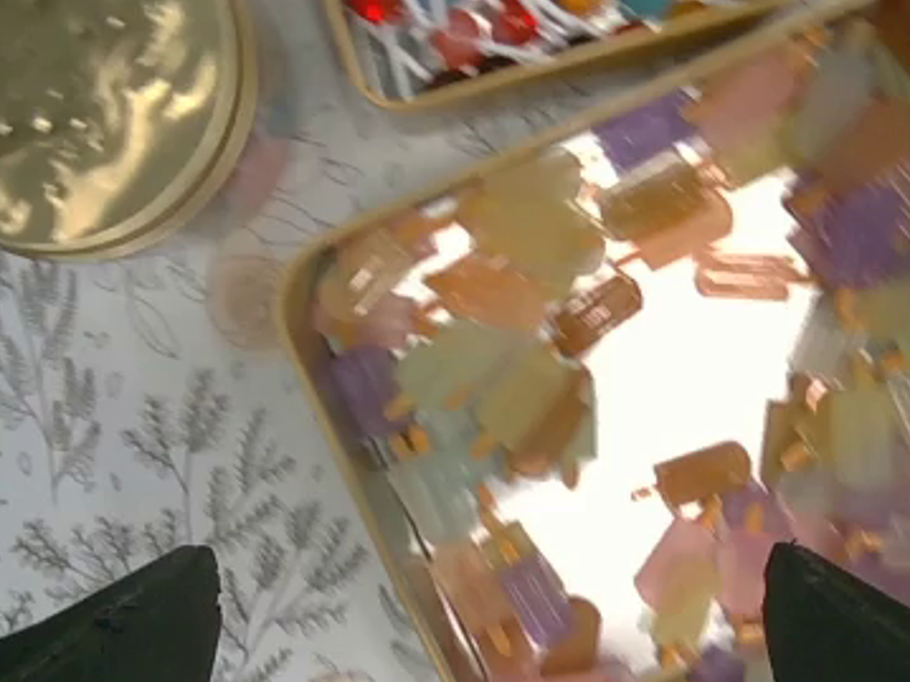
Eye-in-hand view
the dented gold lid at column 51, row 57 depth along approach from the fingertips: 113mm
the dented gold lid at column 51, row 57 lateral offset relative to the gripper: 93mm left
